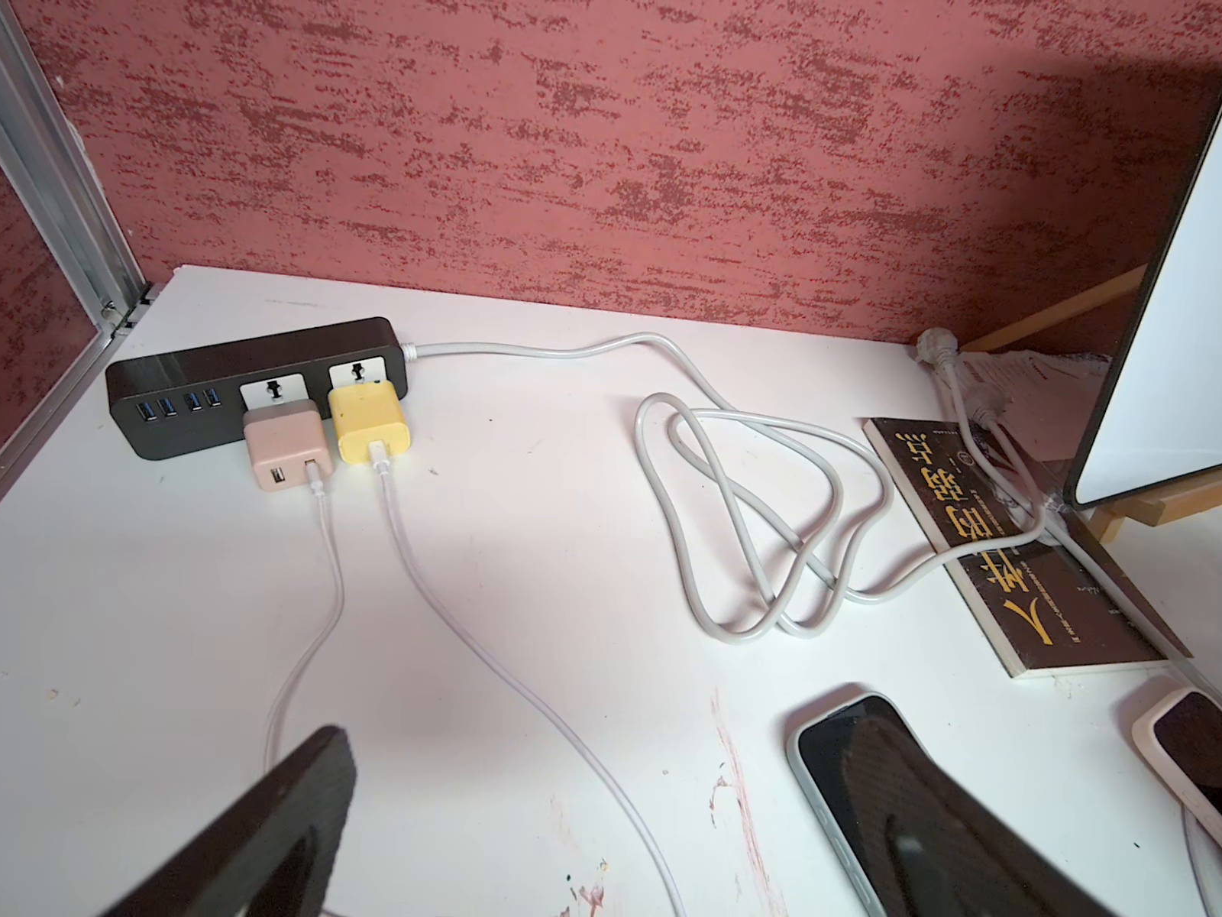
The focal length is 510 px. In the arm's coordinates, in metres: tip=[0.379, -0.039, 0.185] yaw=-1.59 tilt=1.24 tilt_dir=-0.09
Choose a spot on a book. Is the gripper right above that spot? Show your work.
Book: pixel (1057, 628)
Spot straight below the gripper: (523, 879)
Gap right in the image ~ 0.339 m
Gap up in the image ~ 0.128 m
Image right, in the arm's axes = (cos(yaw), sin(yaw)) = (cos(-1.59), sin(-1.59)) = (-0.019, -1.000)
Image up, in the arm's axes = (-sin(yaw), cos(yaw)) = (1.000, -0.019)
Move = gap right * image right + gap up * image up = 0.339 * (-0.019, -1.000) + 0.128 * (1.000, -0.019) = (0.122, -0.341) m
Goal = tip + move = (0.379, -0.039) + (0.122, -0.341) = (0.501, -0.380) m
Length of the move = sqrt(0.122**2 + (-0.341)**2) = 0.362 m
Lined up (within 0.02 m)? 0.362 >= 0.02, so no
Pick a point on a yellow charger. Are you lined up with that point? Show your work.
Yellow charger: pixel (364, 406)
Spot straight below the gripper: (523, 879)
Gap right in the image ~ -0.127 m
Gap up in the image ~ 0.223 m
Image right, in the arm's axes = (cos(yaw), sin(yaw)) = (cos(-1.59), sin(-1.59)) = (-0.019, -1.000)
Image up, in the arm's axes = (-sin(yaw), cos(yaw)) = (1.000, -0.019)
Move = gap right * image right + gap up * image up = -0.127 * (-0.019, -1.000) + 0.223 * (1.000, -0.019) = (0.225, 0.123) m
Goal = tip + move = (0.379, -0.039) + (0.225, 0.123) = (0.604, 0.084) m
Length of the move = sqrt(0.225**2 + 0.123**2) = 0.256 m
Lined up (within 0.02 m)? 0.256 >= 0.02, so no
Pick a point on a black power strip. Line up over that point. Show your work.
Black power strip: pixel (176, 396)
Spot straight below the gripper: (523, 879)
Gap right in the image ~ -0.218 m
Gap up in the image ~ 0.193 m
Image right, in the arm's axes = (cos(yaw), sin(yaw)) = (cos(-1.59), sin(-1.59)) = (-0.019, -1.000)
Image up, in the arm's axes = (-sin(yaw), cos(yaw)) = (1.000, -0.019)
Move = gap right * image right + gap up * image up = -0.218 * (-0.019, -1.000) + 0.193 * (1.000, -0.019) = (0.197, 0.214) m
Goal = tip + move = (0.379, -0.039) + (0.197, 0.214) = (0.576, 0.175) m
Length of the move = sqrt(0.197**2 + 0.214**2) = 0.291 m
Already lined up (within 0.02 m)? 0.291 >= 0.02, so no
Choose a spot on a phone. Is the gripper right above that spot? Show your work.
Phone: pixel (1210, 750)
Spot straight below the gripper: (523, 879)
Gap right in the image ~ 0.397 m
Gap up in the image ~ 0.062 m
Image right, in the arm's axes = (cos(yaw), sin(yaw)) = (cos(-1.59), sin(-1.59)) = (-0.019, -1.000)
Image up, in the arm's axes = (-sin(yaw), cos(yaw)) = (1.000, -0.019)
Move = gap right * image right + gap up * image up = 0.397 * (-0.019, -1.000) + 0.062 * (1.000, -0.019) = (0.054, -0.398) m
Goal = tip + move = (0.379, -0.039) + (0.054, -0.398) = (0.433, -0.437) m
Length of the move = sqrt(0.054**2 + (-0.398)**2) = 0.402 m
Lined up (within 0.02 m)? 0.402 >= 0.02, so no
